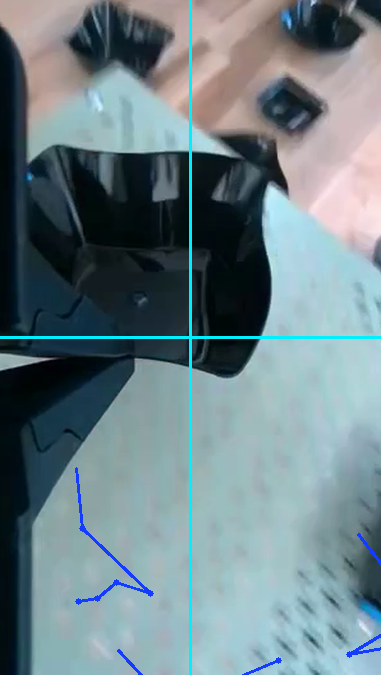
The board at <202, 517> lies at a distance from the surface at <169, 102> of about 0.398 m.
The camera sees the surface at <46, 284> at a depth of 0.061 m.
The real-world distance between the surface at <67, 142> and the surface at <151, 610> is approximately 0.295 m.
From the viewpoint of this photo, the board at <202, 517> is 0.307 m away.
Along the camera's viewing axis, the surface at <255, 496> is 0.318 m out.
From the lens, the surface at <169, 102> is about 0.425 m away.
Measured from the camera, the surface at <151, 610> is 0.283 m away.
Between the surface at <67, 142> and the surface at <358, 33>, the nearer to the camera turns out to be the surface at <67, 142>.
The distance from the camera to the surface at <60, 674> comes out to 0.263 m.
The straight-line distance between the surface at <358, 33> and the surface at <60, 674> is 0.683 m.
